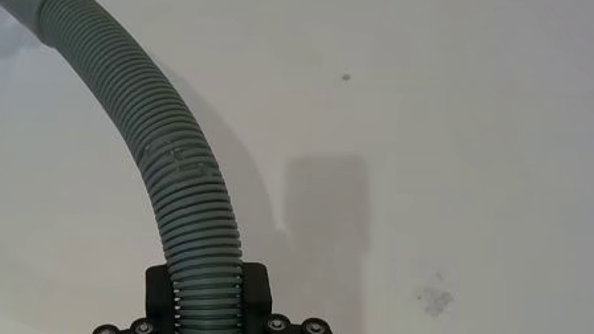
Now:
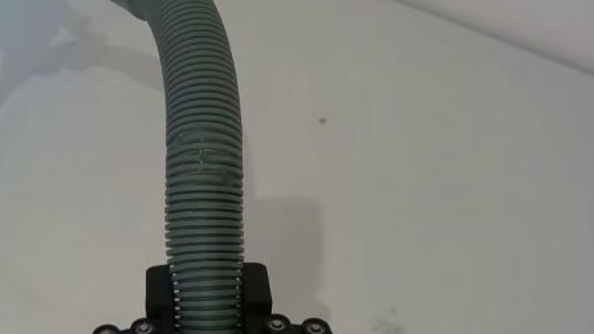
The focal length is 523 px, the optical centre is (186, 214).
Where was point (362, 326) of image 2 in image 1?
[406, 296]
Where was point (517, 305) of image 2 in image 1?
[580, 259]
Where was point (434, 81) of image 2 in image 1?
[467, 21]
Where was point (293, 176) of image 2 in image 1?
[319, 141]
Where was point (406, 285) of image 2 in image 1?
[451, 247]
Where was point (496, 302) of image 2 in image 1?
[555, 258]
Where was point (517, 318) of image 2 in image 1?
[581, 274]
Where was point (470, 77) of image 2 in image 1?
[508, 12]
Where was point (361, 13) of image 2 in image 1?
out of view
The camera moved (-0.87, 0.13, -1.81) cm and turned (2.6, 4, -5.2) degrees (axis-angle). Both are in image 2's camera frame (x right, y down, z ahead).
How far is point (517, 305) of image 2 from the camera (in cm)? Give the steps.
In image 1: (580, 259)
Lens distortion: small
With the camera's turn undone = (580, 259) rotated by (-2.6, -4, 5.2) degrees = (521, 313)
Shift in y = 313 - 305 = 8 px, too small to triangulate
Depth: about 29.7 cm
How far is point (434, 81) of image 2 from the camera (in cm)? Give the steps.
In image 1: (467, 21)
Lens distortion: small
With the camera's turn undone = (467, 21) rotated by (-2.6, -4, 5.2) degrees = (432, 77)
Shift in y = 77 - 81 = -4 px, too small to triangulate
Depth: about 39.8 cm
